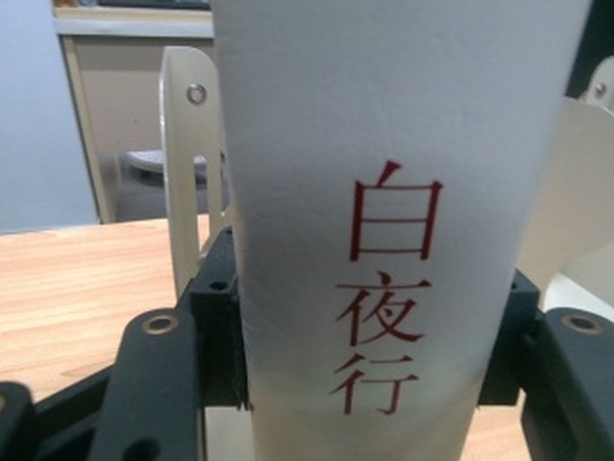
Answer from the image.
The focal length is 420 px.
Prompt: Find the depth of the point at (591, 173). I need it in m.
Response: 0.206 m

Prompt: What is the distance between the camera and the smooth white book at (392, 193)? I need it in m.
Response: 0.053 m

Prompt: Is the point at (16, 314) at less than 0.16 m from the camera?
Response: no

